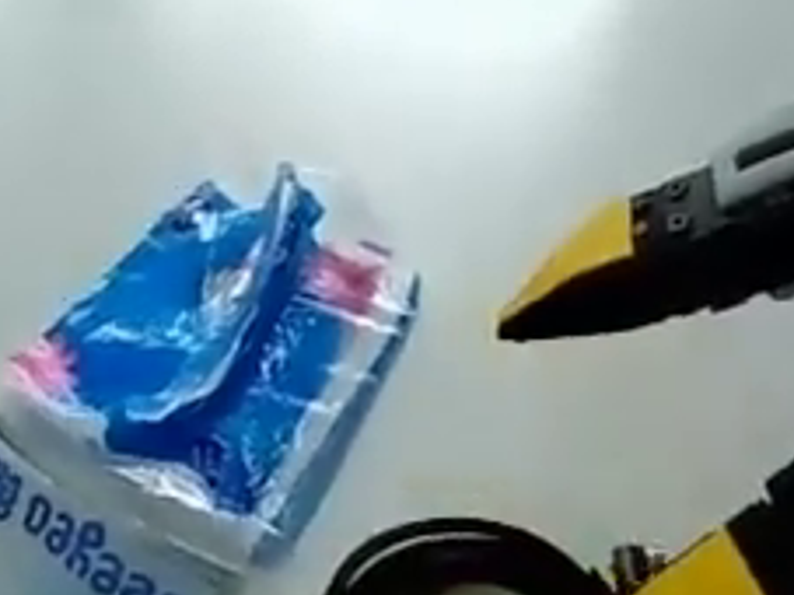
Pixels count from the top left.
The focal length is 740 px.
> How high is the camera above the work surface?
Roughly 209 mm.
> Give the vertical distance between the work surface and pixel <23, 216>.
Roughly 0 mm.
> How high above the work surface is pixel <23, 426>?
Roughly 25 mm.
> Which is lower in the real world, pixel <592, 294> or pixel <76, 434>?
Pixel <76, 434>.
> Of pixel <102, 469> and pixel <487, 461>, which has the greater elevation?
Pixel <102, 469>.
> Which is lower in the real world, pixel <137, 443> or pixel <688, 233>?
Pixel <137, 443>.
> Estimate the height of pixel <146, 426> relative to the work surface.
Roughly 31 mm.
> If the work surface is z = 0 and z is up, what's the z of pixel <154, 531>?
Roughly 25 mm.
